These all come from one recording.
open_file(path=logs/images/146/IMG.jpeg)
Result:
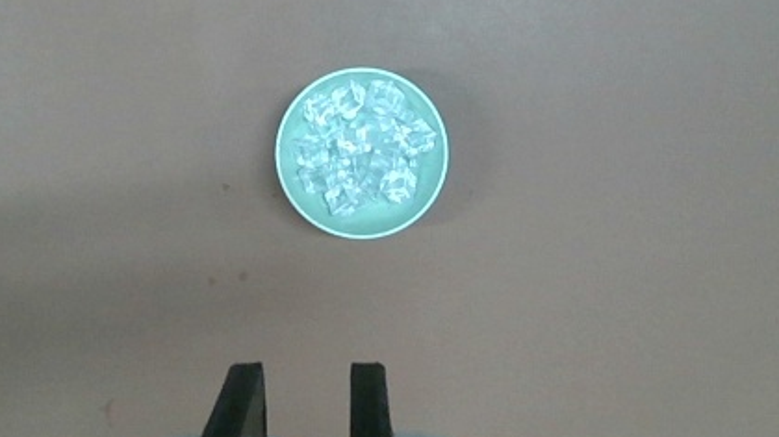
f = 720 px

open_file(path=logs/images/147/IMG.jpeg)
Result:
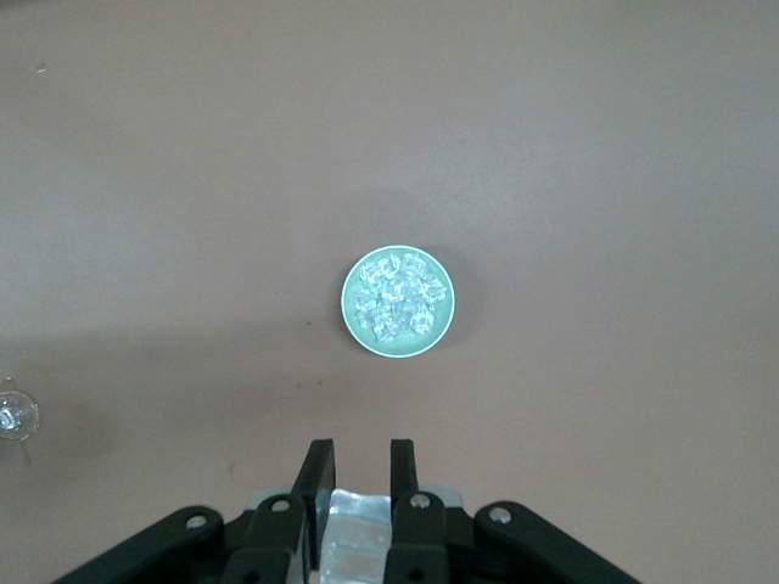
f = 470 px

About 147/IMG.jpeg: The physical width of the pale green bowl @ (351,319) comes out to 13.5 cm.
